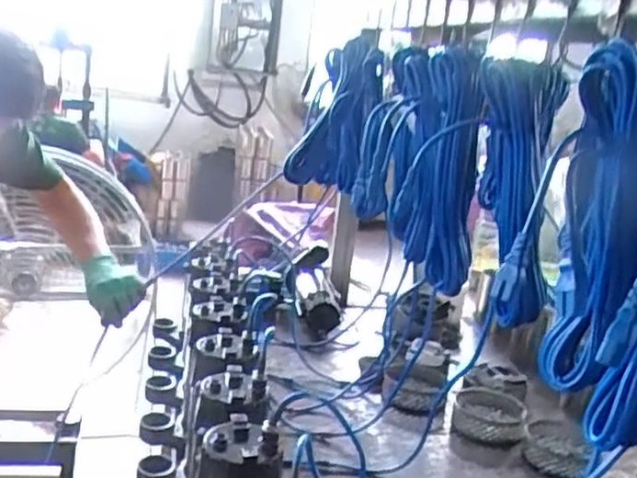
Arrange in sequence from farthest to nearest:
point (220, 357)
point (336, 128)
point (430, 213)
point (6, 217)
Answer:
point (6, 217) > point (336, 128) > point (430, 213) > point (220, 357)

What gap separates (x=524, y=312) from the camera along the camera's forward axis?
941 millimetres

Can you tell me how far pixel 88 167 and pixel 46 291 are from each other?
44.9 centimetres

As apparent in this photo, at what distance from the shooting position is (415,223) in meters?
1.201

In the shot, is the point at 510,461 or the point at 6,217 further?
the point at 6,217

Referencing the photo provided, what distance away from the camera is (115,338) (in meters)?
2.843

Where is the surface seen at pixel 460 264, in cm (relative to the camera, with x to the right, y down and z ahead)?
(22.7, 4.1, 114.4)

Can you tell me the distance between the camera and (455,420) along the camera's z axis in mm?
1408

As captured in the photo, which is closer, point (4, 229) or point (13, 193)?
point (13, 193)

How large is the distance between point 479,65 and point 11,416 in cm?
112.2

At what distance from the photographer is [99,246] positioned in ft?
4.702

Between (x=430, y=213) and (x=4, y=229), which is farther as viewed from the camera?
(x=4, y=229)

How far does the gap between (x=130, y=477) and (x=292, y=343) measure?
0.904 meters

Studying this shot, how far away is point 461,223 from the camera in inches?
44.30

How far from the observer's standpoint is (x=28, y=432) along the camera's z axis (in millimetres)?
1370

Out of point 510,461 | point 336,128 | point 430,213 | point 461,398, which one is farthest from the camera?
point 336,128

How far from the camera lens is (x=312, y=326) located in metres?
1.697

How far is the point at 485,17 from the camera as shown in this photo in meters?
1.134

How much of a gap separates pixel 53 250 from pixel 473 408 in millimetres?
1557

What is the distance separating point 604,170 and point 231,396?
49.8cm

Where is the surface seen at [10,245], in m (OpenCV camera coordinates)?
(-1.061, 0.024, 2.400)

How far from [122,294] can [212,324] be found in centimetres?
30.0

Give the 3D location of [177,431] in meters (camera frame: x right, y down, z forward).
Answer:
(-0.235, 0.322, 1.173)
